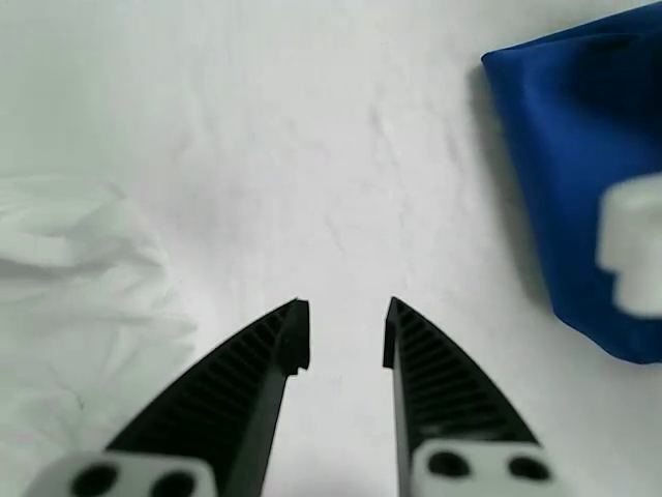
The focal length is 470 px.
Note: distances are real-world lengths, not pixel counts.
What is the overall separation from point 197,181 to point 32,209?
3.64 inches

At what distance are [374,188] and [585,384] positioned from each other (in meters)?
0.137

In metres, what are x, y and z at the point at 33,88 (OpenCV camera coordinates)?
(-0.156, -0.084, 0.245)

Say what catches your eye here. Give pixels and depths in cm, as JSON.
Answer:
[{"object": "crumpled white shirt", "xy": [73, 300], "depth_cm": 24.9}, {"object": "blue shirt", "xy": [590, 154], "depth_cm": 20.0}]

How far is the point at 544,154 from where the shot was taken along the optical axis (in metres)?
0.199

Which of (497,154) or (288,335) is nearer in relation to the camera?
(288,335)

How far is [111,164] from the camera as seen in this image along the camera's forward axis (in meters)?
0.242

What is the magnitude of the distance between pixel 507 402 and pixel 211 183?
0.185 metres

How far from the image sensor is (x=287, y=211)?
0.766 feet

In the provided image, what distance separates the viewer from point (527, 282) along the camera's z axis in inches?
8.76

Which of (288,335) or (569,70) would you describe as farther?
(569,70)

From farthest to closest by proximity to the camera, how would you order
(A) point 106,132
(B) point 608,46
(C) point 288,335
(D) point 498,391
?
(A) point 106,132
(B) point 608,46
(C) point 288,335
(D) point 498,391

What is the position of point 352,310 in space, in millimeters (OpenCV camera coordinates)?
(11, 31, 233)

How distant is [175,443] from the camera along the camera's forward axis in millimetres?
82

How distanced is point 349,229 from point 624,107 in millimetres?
131

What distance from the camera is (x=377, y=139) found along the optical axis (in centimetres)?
22.6

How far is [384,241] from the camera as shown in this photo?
229mm

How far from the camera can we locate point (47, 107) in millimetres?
245
